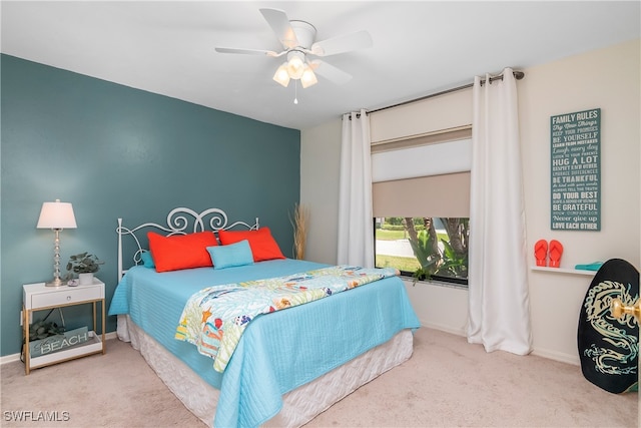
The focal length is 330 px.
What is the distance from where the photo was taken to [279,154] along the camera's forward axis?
476 cm

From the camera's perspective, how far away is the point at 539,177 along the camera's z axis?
291 centimetres

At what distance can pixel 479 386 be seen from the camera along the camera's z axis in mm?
2363

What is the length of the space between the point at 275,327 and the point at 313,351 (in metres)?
0.33

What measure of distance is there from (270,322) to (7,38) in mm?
2832

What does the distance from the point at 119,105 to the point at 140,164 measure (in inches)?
23.3

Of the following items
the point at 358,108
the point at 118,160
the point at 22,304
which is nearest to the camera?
the point at 22,304

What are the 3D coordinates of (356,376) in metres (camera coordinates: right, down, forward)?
(0.25, 1.13, 2.32)

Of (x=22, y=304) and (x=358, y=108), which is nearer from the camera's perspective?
(x=22, y=304)

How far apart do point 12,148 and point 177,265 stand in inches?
63.0

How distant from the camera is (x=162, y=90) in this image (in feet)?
11.3

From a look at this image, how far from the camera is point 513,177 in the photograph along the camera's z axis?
9.61ft

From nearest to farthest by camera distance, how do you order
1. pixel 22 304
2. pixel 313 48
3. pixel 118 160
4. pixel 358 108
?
pixel 313 48 < pixel 22 304 < pixel 118 160 < pixel 358 108

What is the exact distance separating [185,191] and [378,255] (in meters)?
2.46

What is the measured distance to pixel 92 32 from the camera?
2363 mm

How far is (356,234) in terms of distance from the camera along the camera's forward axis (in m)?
4.09

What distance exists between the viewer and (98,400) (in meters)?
2.17

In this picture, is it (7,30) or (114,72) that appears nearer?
(7,30)

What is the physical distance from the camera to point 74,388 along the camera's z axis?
231 centimetres

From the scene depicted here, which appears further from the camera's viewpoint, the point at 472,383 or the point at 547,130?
the point at 547,130

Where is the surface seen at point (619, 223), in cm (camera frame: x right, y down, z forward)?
(228, 7, 254)

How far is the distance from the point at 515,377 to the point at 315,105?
10.7 ft

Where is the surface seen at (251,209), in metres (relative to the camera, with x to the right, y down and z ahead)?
(-0.91, -0.05, 4.41)
